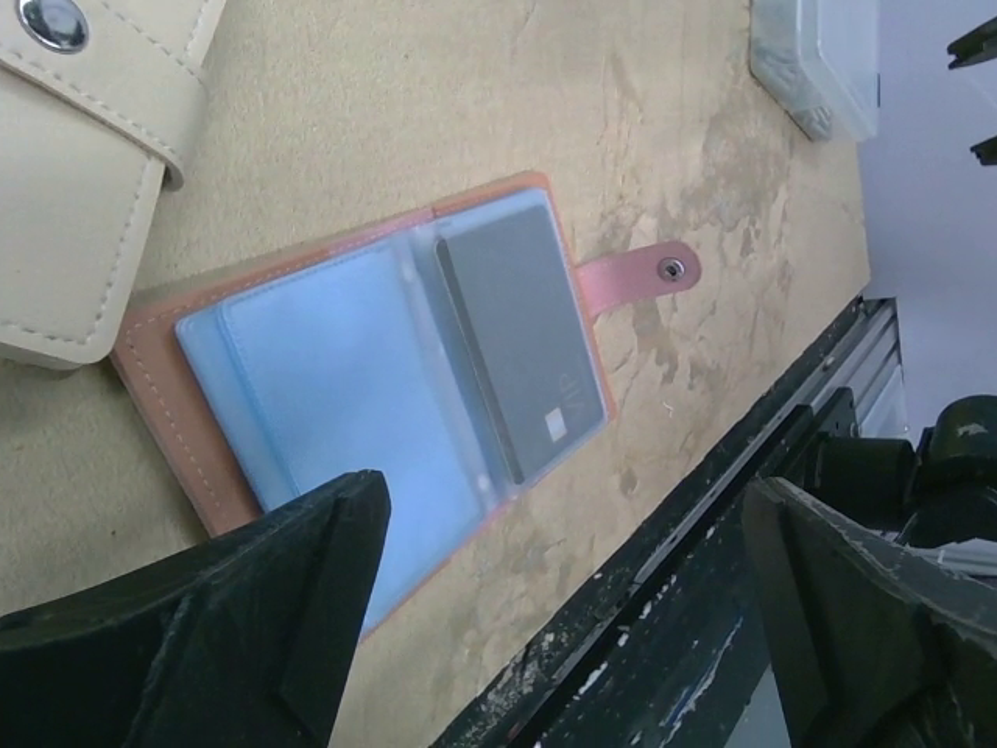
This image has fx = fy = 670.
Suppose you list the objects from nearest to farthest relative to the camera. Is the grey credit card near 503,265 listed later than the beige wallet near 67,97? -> yes
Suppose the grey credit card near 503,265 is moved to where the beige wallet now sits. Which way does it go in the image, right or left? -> left
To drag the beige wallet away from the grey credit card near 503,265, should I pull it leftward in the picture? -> yes
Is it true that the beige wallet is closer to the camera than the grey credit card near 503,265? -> yes
